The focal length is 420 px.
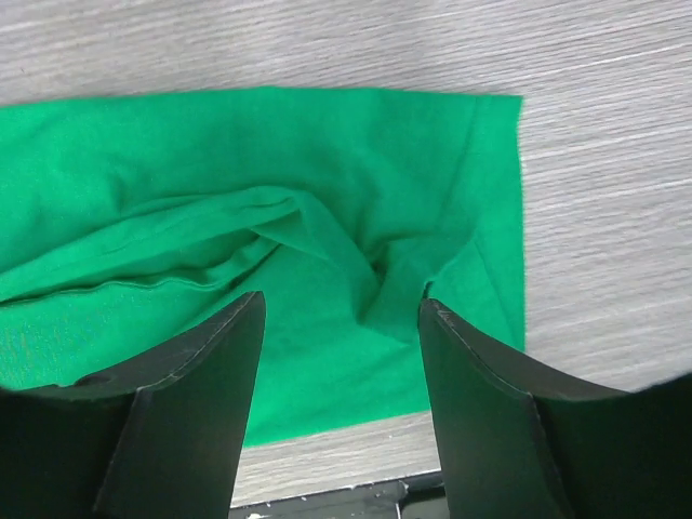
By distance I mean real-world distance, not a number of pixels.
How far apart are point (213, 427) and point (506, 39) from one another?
21.2 cm

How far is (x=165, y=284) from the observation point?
0.219 meters

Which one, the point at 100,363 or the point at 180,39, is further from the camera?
the point at 100,363

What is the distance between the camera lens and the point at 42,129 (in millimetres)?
195

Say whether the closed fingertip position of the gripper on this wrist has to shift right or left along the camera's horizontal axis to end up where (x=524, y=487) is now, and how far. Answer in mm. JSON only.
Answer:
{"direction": "right", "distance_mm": 31}

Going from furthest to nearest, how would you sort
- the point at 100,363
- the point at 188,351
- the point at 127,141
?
the point at 100,363 > the point at 127,141 > the point at 188,351

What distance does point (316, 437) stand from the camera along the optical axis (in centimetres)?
25.2

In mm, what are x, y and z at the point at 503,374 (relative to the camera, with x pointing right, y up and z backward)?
(30, -22, -81)

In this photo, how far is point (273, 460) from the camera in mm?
255

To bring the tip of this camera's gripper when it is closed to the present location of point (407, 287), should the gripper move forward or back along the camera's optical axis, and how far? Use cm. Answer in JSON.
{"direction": "forward", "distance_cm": 6.6}

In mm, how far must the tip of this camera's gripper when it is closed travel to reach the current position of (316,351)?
92

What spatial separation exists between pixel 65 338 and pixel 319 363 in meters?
0.137

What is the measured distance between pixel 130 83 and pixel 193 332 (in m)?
0.156

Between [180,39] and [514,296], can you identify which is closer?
[180,39]

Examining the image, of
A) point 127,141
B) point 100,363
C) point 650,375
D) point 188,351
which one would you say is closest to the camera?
point 188,351

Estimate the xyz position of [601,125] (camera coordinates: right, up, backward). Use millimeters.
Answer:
(131, 69, -216)

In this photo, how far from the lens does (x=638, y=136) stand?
0.717 ft

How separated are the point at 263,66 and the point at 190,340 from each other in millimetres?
152

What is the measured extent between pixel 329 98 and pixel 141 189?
10.0 centimetres

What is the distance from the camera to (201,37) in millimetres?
199

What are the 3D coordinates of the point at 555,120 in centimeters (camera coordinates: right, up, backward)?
(10.6, 7.1, -21.5)

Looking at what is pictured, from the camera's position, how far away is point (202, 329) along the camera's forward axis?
10.8 centimetres

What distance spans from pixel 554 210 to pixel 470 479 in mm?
177

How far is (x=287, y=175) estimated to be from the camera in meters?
0.205

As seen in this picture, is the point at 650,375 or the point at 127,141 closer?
the point at 127,141

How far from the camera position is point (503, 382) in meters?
0.076

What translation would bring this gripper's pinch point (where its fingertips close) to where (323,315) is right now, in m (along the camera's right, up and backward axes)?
(-0.010, -0.012, -0.079)
